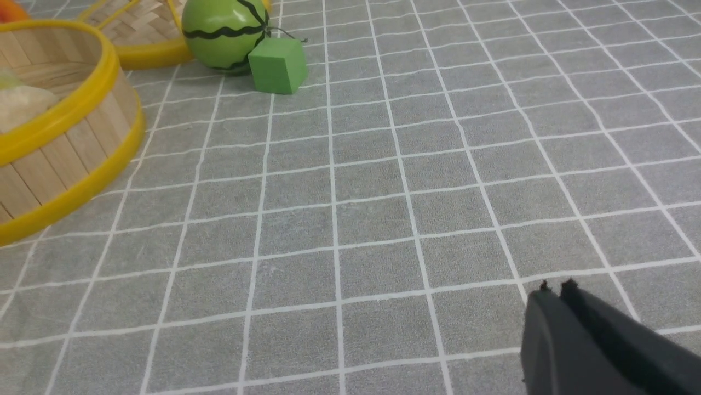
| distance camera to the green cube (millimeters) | 407 |
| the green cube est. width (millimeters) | 49 |
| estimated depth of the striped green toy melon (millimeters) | 412 |
